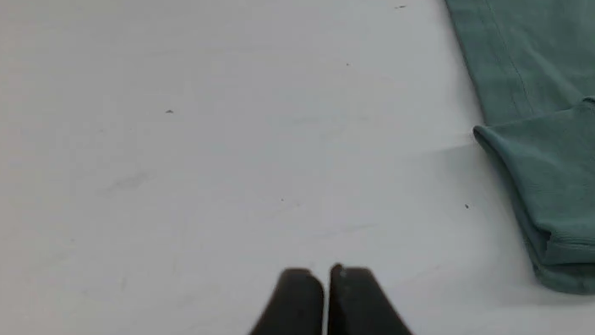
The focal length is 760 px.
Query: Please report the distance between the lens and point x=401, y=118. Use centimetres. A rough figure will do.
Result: 35
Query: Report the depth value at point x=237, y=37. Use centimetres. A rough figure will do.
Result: 41
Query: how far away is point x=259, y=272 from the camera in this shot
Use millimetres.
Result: 290
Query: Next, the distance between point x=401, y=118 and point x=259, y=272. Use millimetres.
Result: 106
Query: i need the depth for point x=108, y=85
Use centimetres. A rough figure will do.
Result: 38
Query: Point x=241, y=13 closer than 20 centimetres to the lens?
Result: No.
